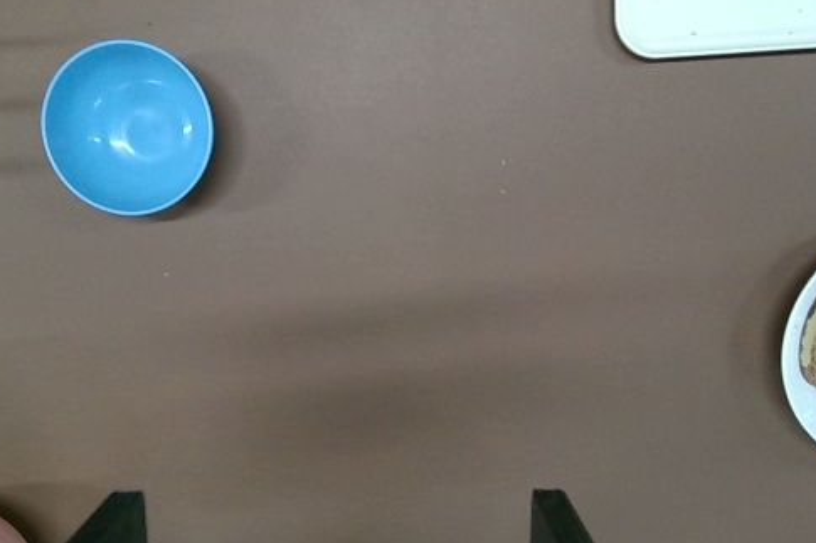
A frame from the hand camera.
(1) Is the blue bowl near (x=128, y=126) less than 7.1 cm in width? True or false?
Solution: false
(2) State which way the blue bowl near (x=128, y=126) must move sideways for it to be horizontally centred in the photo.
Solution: right
